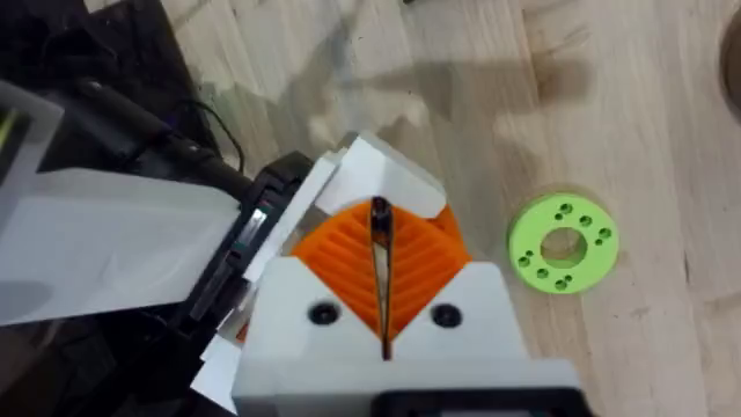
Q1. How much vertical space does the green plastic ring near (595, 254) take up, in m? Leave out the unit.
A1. 0.020

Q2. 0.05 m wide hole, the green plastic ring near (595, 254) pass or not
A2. Nope.

